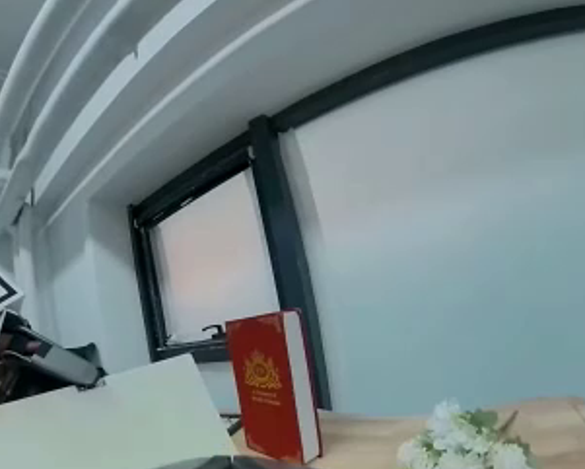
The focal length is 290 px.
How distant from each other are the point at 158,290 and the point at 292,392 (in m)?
1.273

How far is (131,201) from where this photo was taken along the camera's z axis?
59.84 inches

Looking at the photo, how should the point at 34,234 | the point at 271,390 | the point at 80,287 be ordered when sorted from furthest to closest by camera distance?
the point at 34,234 > the point at 80,287 > the point at 271,390

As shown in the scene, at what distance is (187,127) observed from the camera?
1141 millimetres

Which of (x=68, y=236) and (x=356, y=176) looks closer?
(x=356, y=176)

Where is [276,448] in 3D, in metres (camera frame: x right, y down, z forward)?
(-0.014, 0.370, 0.428)

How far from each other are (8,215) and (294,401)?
209.7 centimetres

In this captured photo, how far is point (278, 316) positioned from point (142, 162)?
3.694 ft

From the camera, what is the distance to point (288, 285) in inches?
41.60

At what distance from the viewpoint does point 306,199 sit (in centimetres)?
117.7

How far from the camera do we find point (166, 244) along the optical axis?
4.893 feet

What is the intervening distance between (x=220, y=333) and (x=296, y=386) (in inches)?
36.34

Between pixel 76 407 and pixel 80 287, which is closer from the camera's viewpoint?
pixel 76 407

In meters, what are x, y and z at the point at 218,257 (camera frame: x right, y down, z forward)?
(-0.333, 0.100, 1.311)

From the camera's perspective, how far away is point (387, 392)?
922 mm

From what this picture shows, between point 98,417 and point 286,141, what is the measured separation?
3.882 feet

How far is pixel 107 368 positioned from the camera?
1136mm

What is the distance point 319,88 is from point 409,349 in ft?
3.248

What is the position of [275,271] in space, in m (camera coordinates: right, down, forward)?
(-0.063, 0.136, 1.097)

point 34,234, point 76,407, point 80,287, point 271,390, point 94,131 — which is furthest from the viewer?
point 34,234

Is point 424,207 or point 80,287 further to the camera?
point 80,287

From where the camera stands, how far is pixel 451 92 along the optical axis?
98.2 cm

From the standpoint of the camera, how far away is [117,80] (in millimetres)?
1066
